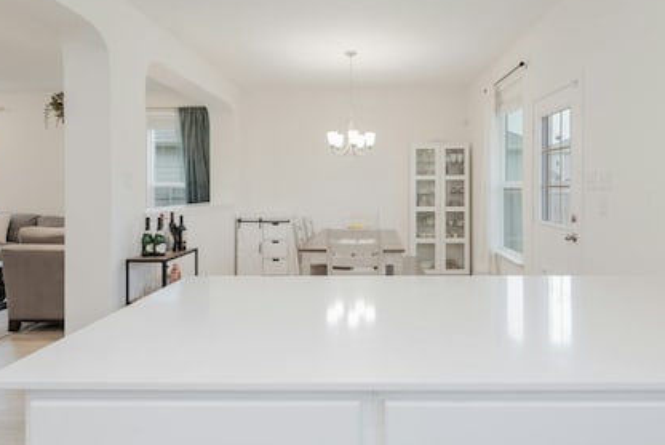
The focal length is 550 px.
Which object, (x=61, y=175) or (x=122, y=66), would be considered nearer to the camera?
(x=122, y=66)

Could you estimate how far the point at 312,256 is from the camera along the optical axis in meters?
4.48

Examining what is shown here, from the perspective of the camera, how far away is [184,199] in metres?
7.53

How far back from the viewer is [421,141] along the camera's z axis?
22.7 feet

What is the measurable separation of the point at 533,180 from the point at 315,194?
10.9 feet

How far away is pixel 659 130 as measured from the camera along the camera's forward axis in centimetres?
235

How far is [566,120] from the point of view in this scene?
352cm

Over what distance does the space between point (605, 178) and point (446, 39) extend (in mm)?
2161

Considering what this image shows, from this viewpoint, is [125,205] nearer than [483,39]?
Yes

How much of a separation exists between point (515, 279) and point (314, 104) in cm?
536

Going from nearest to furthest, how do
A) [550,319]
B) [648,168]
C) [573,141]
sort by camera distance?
[550,319] < [648,168] < [573,141]

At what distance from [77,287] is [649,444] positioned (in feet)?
11.1

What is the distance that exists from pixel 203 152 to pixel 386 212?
2.60m

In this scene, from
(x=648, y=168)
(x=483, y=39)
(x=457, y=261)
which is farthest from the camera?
(x=457, y=261)

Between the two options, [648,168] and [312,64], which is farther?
[312,64]

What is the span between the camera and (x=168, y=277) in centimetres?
409

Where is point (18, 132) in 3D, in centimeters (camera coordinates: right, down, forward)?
(-422, -122, 731)

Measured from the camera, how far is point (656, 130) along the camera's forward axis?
2.38m

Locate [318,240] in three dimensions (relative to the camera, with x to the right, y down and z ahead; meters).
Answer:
(-0.13, 0.16, 5.05)

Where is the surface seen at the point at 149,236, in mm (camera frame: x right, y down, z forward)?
(-1300, 91, 3899)

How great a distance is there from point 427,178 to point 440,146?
42 cm

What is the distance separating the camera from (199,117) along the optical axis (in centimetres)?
735

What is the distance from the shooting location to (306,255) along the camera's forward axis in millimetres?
4460
